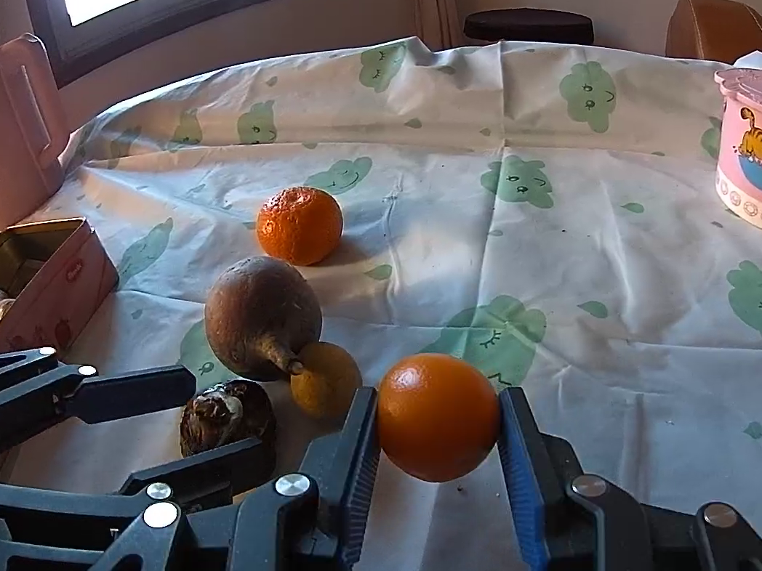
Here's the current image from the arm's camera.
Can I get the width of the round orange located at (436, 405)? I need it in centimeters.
3.0 cm

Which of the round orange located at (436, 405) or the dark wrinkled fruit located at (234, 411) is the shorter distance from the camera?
the round orange

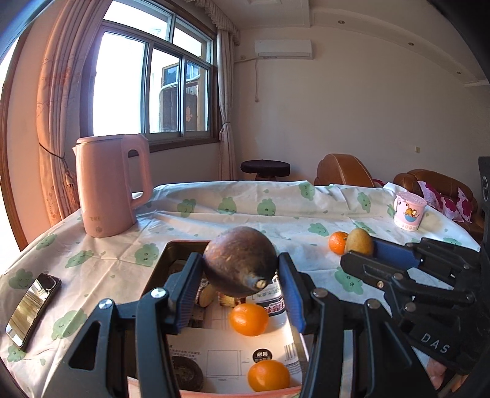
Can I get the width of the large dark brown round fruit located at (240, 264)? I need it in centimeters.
4.5 cm

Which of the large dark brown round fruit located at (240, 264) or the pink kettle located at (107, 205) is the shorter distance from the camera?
the large dark brown round fruit

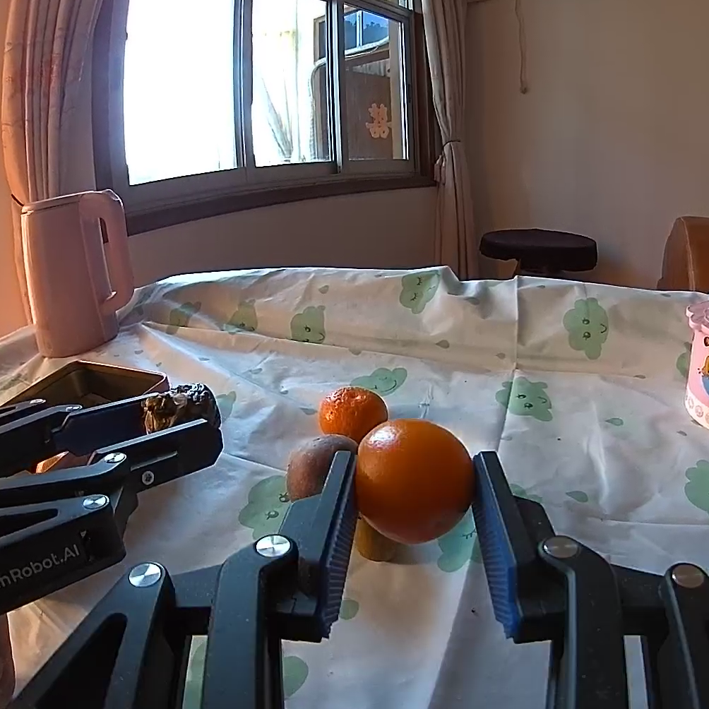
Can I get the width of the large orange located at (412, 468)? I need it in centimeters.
3.1 cm

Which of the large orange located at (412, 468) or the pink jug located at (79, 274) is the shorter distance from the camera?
the large orange

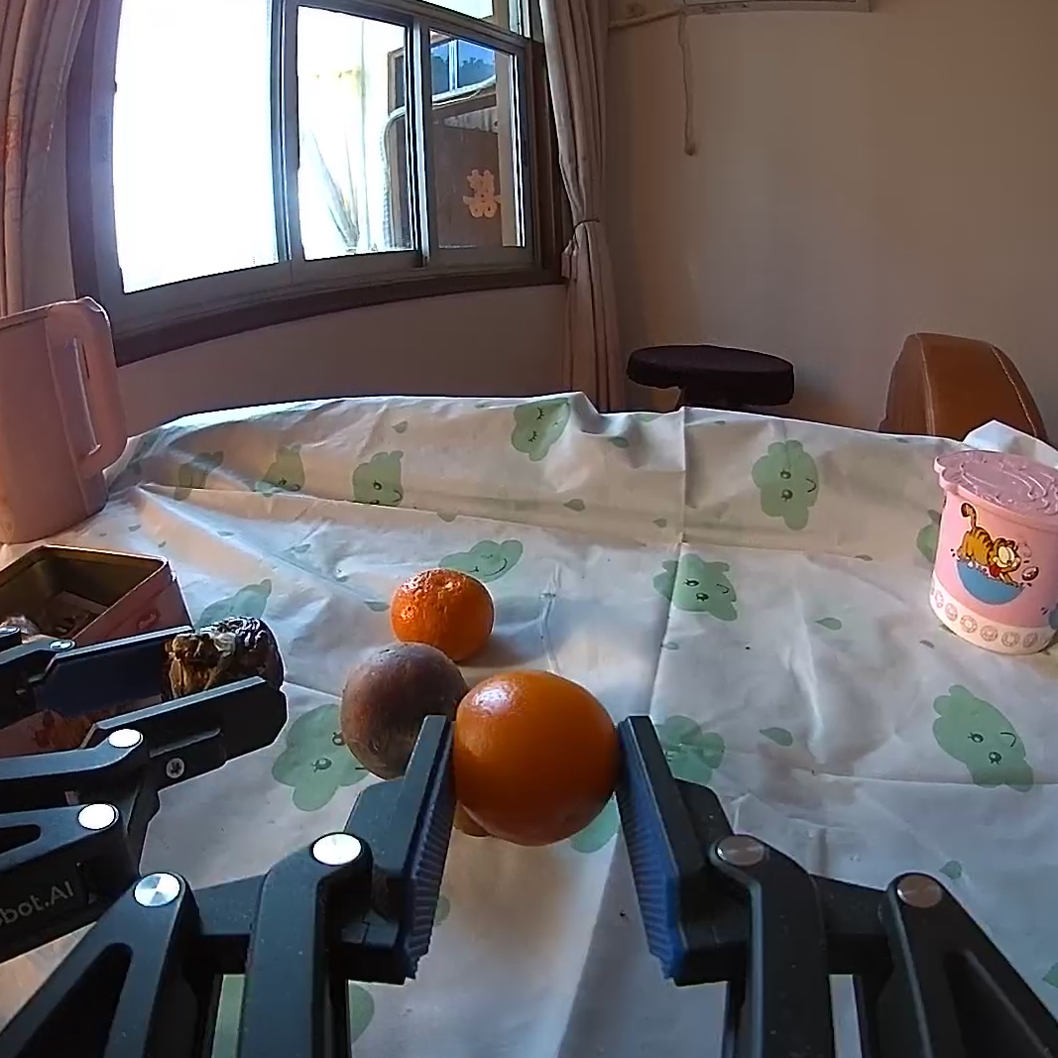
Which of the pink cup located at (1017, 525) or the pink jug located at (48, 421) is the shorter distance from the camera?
the pink cup

